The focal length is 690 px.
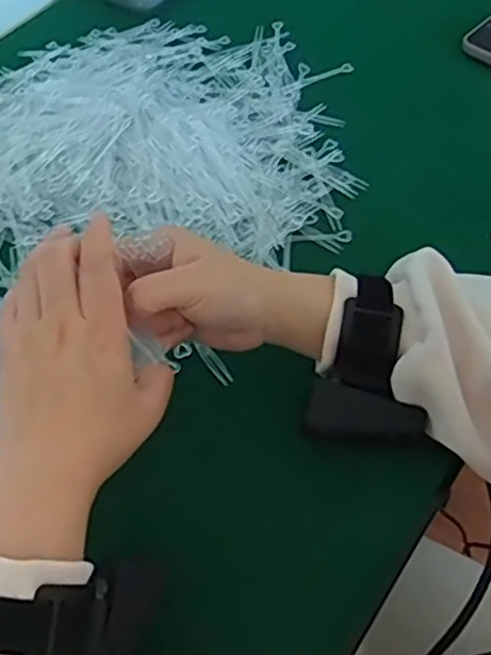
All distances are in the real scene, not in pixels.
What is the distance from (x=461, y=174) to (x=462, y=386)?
0.338 metres

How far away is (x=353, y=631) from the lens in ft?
1.661

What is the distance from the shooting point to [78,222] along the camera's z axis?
547 mm

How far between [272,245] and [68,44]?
344 mm

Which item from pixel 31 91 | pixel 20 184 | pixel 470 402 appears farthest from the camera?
pixel 31 91

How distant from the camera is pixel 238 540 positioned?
51.7cm

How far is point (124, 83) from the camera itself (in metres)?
0.616

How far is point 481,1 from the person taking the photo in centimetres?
65.7

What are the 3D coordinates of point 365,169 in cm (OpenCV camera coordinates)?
(12.8, -16.7, 71.2)

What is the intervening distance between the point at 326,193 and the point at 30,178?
0.797 ft

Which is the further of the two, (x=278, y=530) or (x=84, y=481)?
(x=278, y=530)

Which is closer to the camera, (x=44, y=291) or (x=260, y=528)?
(x=44, y=291)

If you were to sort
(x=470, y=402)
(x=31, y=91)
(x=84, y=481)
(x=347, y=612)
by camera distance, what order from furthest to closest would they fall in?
1. (x=31, y=91)
2. (x=347, y=612)
3. (x=470, y=402)
4. (x=84, y=481)

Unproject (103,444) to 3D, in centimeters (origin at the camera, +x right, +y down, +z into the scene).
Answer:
(-7.1, 5.8, 35.7)

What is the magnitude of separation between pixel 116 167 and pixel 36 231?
0.082 m

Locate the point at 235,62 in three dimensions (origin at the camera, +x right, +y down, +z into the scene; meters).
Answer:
(-0.010, -0.258, 0.652)

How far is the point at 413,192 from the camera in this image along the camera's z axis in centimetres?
70.0

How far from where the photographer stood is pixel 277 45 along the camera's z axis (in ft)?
2.163

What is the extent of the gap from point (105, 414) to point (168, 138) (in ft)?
0.951

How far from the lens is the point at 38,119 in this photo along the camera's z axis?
0.600 meters

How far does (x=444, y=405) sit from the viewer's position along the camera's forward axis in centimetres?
39.5

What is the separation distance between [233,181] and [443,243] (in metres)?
0.292

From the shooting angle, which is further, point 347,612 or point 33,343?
point 347,612
